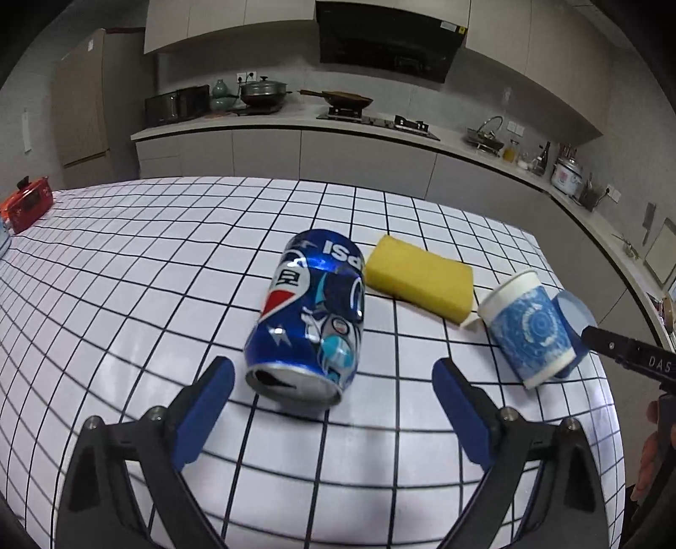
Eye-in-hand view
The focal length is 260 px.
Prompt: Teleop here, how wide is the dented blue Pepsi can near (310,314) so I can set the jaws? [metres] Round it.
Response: Around 0.06 metres

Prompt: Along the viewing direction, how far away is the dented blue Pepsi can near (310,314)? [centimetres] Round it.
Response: Around 13 centimetres

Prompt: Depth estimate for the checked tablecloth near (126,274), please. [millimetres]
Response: Around 214 millimetres

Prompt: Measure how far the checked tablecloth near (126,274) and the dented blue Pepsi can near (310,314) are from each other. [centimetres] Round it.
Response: Around 23 centimetres

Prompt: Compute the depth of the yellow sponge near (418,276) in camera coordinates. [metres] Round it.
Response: Around 0.22 metres

